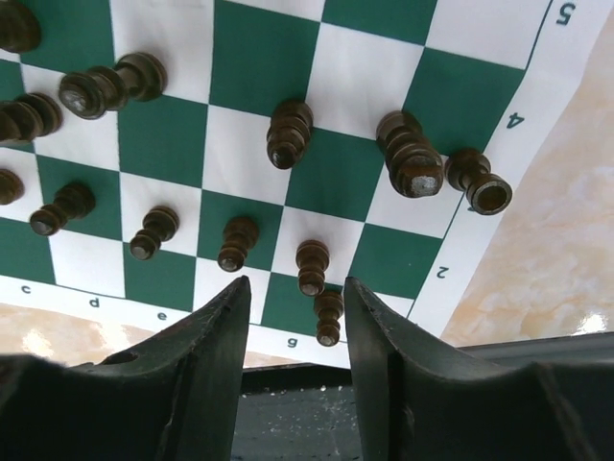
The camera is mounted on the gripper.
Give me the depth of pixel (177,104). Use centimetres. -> 14.9 cm or so.
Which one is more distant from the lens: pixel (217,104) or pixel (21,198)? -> It would be pixel (21,198).
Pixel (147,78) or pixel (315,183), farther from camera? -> Pixel (315,183) is the more distant one.
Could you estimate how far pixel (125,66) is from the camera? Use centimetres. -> Looks like 12.9 cm.
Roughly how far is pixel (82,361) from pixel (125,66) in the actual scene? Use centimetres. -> Close to 18.8 cm.
